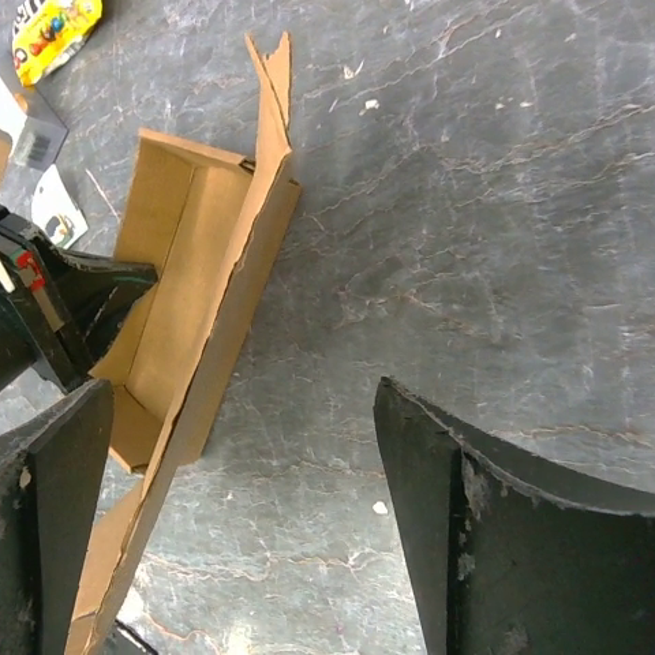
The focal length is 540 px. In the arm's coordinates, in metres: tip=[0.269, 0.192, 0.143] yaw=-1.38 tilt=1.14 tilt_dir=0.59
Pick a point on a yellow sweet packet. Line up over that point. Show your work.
Yellow sweet packet: at (51, 27)
Where the gripper would land: (424, 389)
Error right in the picture ≈ -0.284 m
Error up in the picture ≈ 0.297 m
Picture right, in the arm's axes = (cos(yaw), sin(yaw)) = (cos(-1.38), sin(-1.38)) = (0.190, -0.982)
Picture up, in the arm's axes = (-sin(yaw), cos(yaw)) = (0.982, 0.190)
Move = error right × picture right + error up × picture up = -0.284 × (0.190, -0.982) + 0.297 × (0.982, 0.190) = (0.238, 0.335) m
New position = tip + move = (0.269, 0.192) + (0.238, 0.335) = (0.507, 0.527) m
Length of the move = √(0.238² + 0.335²) = 0.411 m
Lined up to begin with (within 0.02 m)? 0.411 ≥ 0.02, so no
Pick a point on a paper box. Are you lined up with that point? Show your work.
Paper box: at (208, 212)
Where the gripper would land: (424, 389)
Error right in the picture ≈ -0.133 m
Error up in the picture ≈ 0.113 m
Picture right, in the arm's axes = (cos(yaw), sin(yaw)) = (cos(-1.38), sin(-1.38)) = (0.190, -0.982)
Picture up, in the arm's axes = (-sin(yaw), cos(yaw)) = (0.982, 0.190)
Move = error right × picture right + error up × picture up = -0.133 × (0.190, -0.982) + 0.113 × (0.982, 0.190) = (0.086, 0.152) m
New position = tip + move = (0.269, 0.192) + (0.086, 0.152) = (0.355, 0.344) m
Length of the move = √(0.086² + 0.152²) = 0.175 m
Lined up (within 0.02 m)? 0.175 ≥ 0.02, so no
